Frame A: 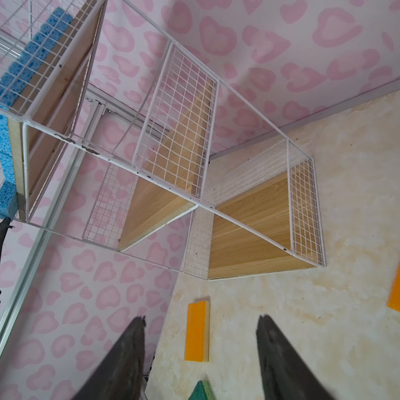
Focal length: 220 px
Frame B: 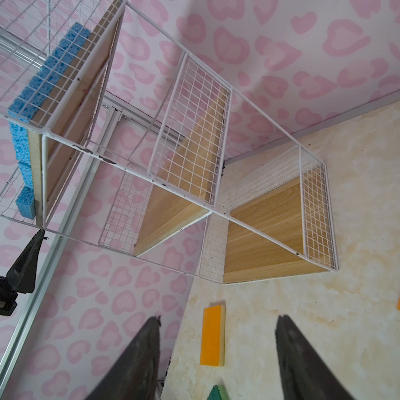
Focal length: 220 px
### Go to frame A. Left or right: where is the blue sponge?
left

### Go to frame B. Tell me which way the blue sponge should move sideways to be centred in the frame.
right

